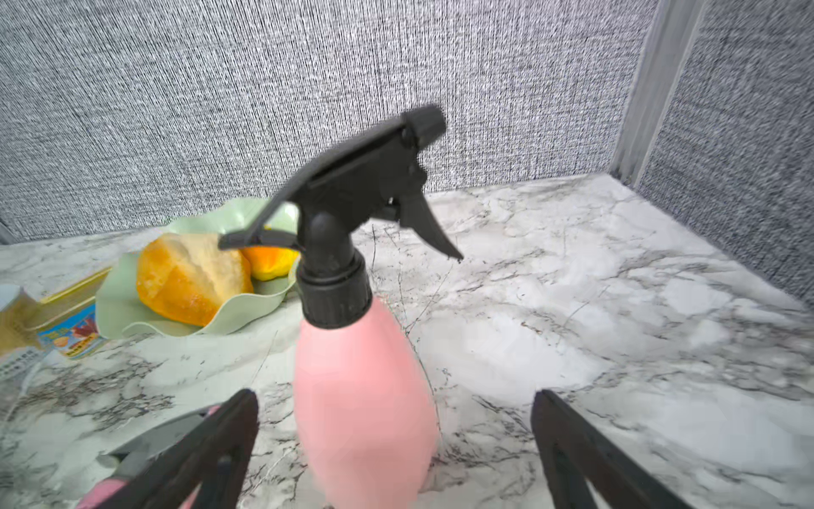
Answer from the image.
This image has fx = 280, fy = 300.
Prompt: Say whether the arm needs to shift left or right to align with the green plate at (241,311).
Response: left

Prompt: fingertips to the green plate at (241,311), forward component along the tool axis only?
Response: approx. 15.0cm

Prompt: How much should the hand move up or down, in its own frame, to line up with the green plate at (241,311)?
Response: 8.2cm down

